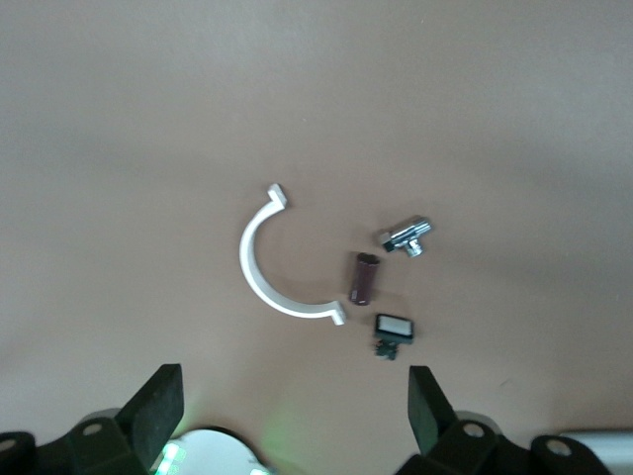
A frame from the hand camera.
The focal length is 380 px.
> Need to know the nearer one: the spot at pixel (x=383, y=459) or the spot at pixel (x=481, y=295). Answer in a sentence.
Of the spot at pixel (x=481, y=295) and the spot at pixel (x=383, y=459), the one nearer the lens is the spot at pixel (x=481, y=295).
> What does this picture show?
It shows a few small objects, including a white curved piece and a shiny metal fitting, on a plain greyish-beige surface in front of a black gripper.
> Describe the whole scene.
Four small items lie close together on a plain, greyish-beige surface: a white C-shaped piece, a dark purplish-brown cylinder, a shiny metal fitting and a small black part with a pale face. The black fingers of a gripper reach in from the bottom corners, and a rounded pale object with a greenish glow sits at the bottom edge.
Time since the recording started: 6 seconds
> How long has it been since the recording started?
6 seconds
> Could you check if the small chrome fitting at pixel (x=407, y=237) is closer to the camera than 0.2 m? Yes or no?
No
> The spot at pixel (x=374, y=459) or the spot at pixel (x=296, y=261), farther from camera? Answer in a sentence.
Between the spot at pixel (x=296, y=261) and the spot at pixel (x=374, y=459), the one that lies farther from the camera is the spot at pixel (x=374, y=459).
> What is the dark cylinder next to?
It is next to the shiny metal fitting, between it and the small black part with a pale face.
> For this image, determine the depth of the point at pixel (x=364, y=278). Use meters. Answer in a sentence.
From the lens, the point at pixel (x=364, y=278) is about 0.475 m away.
